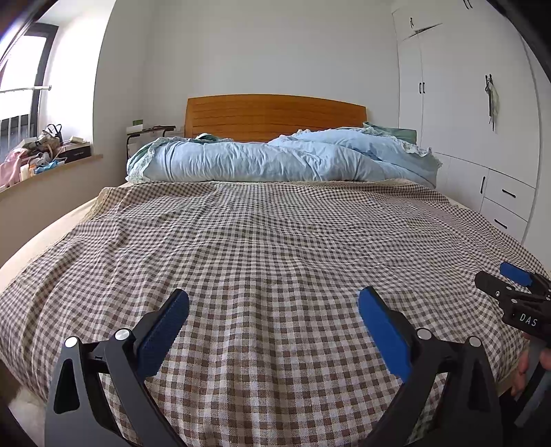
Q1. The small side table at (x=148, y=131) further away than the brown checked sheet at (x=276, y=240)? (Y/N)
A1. Y

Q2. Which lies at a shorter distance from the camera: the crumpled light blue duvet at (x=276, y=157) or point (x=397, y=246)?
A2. point (x=397, y=246)

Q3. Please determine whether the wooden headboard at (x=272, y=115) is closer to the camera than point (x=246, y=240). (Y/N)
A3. N

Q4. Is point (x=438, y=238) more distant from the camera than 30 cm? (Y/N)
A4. Y

